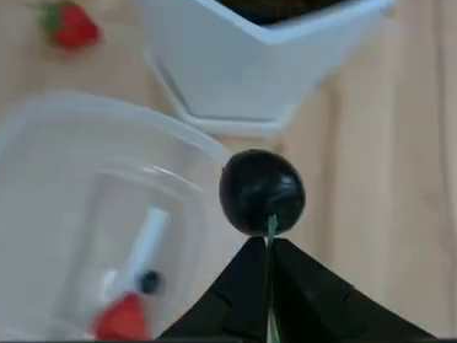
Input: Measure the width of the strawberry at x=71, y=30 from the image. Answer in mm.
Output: approximately 40 millimeters
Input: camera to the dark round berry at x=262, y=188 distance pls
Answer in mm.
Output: approximately 111 millimeters
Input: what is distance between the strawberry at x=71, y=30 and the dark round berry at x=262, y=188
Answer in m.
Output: approximately 0.259 meters
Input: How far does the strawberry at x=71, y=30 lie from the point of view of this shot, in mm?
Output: approximately 299 millimeters
